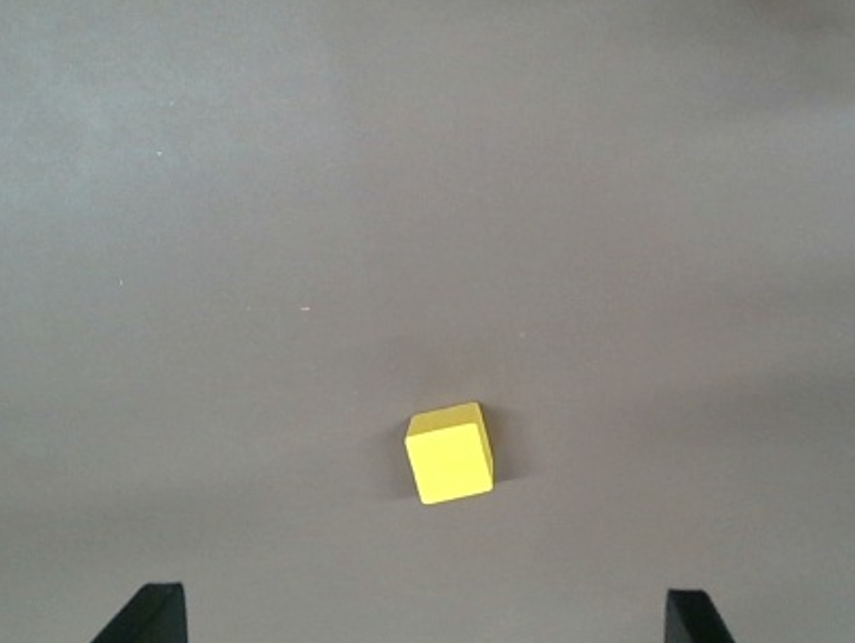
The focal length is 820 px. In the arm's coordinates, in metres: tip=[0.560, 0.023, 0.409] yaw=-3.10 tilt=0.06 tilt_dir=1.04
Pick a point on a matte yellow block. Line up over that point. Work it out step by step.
Matte yellow block: pixel (447, 437)
Where the gripper would land: (483, 302)
Offset right in the picture: about -0.023 m
Offset up in the picture: about -0.081 m
Picture right, in the arm's axes = (cos(yaw), sin(yaw)) = (cos(-3.10), sin(-3.10)) = (-0.999, -0.042)
Picture up, in the arm's axes = (-sin(yaw), cos(yaw)) = (0.042, -0.999)
Move = offset right * picture right + offset up * picture up = -0.023 * (-0.999, -0.042) + (-0.081) * (0.042, -0.999) = (0.020, 0.082) m
New position = tip + move = (0.560, 0.023) + (0.020, 0.082) = (0.580, 0.105) m
Length of the move = sqrt(0.020^2 + 0.082^2) = 0.084 m
Lined up already (within 0.02 m)? 0.084 >= 0.02, so no
